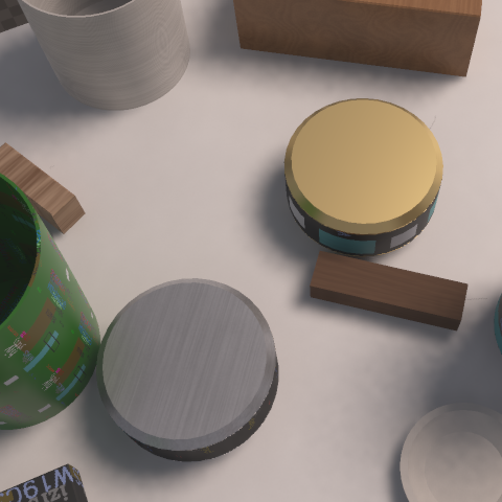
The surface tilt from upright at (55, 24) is 0 degrees.
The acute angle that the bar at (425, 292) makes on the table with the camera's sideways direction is 16 degrees.
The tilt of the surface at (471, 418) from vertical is 49 degrees.
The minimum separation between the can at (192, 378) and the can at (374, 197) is 5.4 cm.
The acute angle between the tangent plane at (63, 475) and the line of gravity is 89 degrees.
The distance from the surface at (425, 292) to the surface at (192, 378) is 12.5 cm.
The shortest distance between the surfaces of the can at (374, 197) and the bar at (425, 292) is 0.6 cm.
